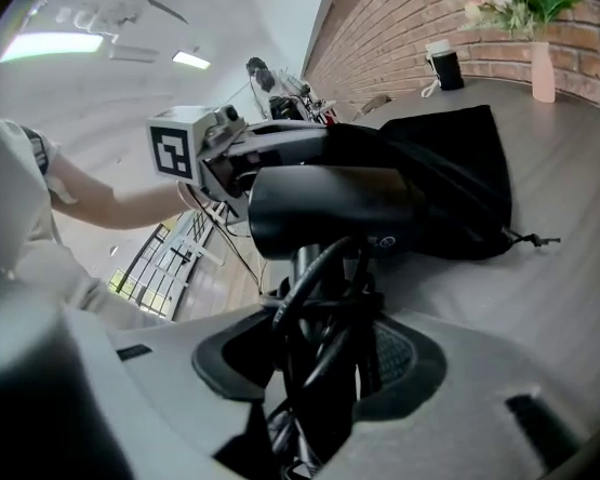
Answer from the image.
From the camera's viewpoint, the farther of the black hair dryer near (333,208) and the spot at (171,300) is the spot at (171,300).
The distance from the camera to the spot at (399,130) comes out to 25.0 centimeters.
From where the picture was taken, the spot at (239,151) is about 13.5 centimeters away.
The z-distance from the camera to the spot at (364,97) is 114.6 centimeters.
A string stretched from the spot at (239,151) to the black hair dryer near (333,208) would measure 10.4 centimeters.
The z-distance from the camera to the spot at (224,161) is 14.4 centimeters.
